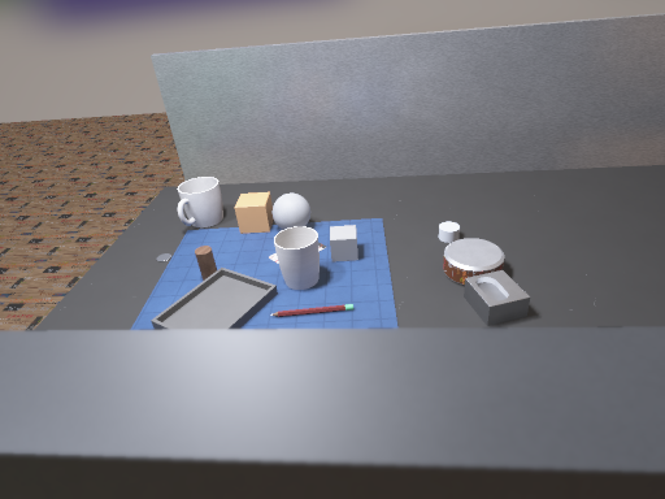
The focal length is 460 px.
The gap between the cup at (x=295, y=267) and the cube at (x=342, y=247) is 3.1 cm.
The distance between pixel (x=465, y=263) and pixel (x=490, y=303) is 8.8 cm.
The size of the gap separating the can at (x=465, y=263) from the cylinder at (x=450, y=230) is 4.2 cm.
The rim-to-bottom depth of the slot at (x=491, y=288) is 0.9 cm.
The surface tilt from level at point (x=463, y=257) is 2 degrees.
